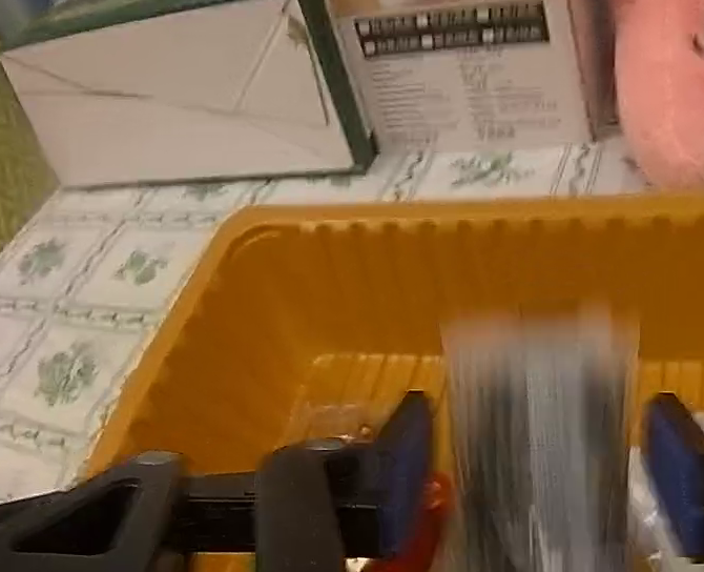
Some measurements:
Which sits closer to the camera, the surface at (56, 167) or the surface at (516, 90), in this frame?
the surface at (516, 90)
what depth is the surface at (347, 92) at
approx. 44.2 cm
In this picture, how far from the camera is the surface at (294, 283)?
approx. 34.2 cm
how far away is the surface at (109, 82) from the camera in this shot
approx. 49.5 cm
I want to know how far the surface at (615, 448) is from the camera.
approx. 12.8 cm
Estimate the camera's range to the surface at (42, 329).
approx. 46.0 cm
